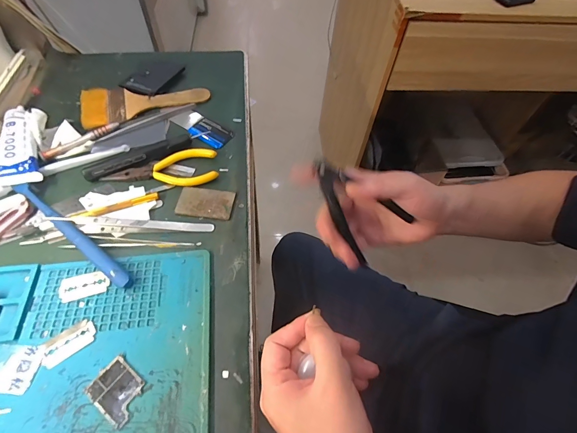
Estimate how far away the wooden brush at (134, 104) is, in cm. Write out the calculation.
Opposite edges: (79, 114), (209, 90)
Real span across the view ≈ 17.9 cm
Span in pixels = √((209 − 79)² + (114 − 90)²) = 132 px
Focal length ≈ 320 px
Depth = focal length × real span ÷ span in pixels = 320 × 17.9 ÷ 132 = 43.4 cm
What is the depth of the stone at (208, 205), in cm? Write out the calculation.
Opposite edges: (178, 199), (233, 206)
Real span across the view ≈ 6.1 cm
Span in pixels = √((233 − 178)² + (206 − 199)²) = 55 px
Depth = focal length × real span ÷ span in pixels = 320 × 6.1 ÷ 55 = 35.5 cm
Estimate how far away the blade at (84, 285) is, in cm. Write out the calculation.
Opposite edges: (58, 293), (109, 279)
Real span across the view ≈ 4.9 cm
Span in pixels = √((109 − 58)² + (293 − 279)²) = 53 px
Depth = focal length × real span ÷ span in pixels = 320 × 4.9 ÷ 53 = 29.6 cm
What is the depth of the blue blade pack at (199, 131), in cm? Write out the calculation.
Opposite edges: (177, 115), (227, 142)
Real span across the view ≈ 7.5 cm
Span in pixels = √((227 − 177)² + (142 − 115)²) = 57 px
Depth = focal length × real span ÷ span in pixels = 320 × 7.5 ÷ 57 = 42.1 cm
